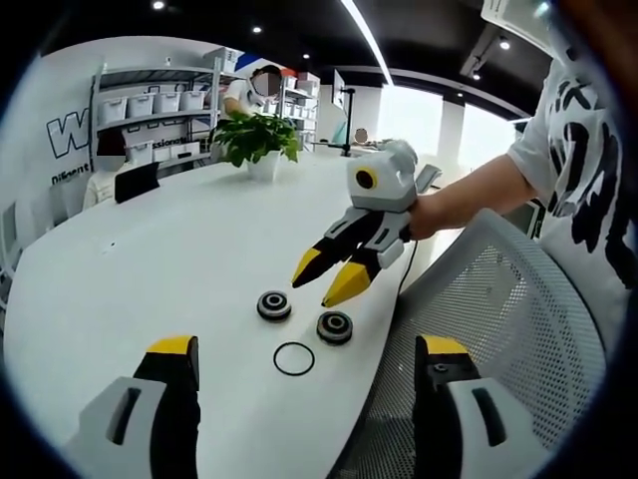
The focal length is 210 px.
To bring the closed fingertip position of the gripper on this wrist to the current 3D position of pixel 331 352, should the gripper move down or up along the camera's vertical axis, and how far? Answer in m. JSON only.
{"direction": "down", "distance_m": 0.067}

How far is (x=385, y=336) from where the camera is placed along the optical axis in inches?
9.51

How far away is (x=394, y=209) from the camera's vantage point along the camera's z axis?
221 millimetres

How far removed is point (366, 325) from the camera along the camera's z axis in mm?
257

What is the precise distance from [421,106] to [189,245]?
18.211ft

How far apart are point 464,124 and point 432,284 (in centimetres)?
553.5

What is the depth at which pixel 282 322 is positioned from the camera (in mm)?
252

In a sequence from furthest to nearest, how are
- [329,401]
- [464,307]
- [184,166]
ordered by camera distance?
[184,166], [464,307], [329,401]

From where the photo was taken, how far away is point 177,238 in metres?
0.400

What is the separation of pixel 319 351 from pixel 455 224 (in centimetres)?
25.1

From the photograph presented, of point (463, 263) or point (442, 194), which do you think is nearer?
point (463, 263)

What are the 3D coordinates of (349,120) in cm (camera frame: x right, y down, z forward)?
(33.4, -122.5, 183.7)

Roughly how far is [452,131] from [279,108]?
12.971ft

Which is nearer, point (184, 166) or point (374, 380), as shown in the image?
point (374, 380)

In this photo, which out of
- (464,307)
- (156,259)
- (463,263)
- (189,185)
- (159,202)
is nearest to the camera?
(464,307)

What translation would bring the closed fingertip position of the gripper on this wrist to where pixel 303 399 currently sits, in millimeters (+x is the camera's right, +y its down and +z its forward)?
(-16, 95, 51)

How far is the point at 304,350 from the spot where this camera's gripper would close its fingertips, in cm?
12.3

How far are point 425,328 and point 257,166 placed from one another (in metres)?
0.815

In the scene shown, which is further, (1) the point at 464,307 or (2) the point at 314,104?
(2) the point at 314,104

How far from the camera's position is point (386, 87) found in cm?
398.8

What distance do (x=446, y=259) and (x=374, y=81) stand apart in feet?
18.694

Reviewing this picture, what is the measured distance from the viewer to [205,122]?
7.600ft

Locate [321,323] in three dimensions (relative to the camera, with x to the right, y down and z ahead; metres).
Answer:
(0.007, 0.094, 0.236)

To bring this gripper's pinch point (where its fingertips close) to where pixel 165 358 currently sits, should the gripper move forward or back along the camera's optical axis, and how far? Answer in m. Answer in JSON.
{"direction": "back", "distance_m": 0.047}

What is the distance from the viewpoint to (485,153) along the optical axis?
3479 mm

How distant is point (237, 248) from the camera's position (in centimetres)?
38.8

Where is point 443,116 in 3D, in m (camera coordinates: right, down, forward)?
(3.049, -3.043, 3.713)
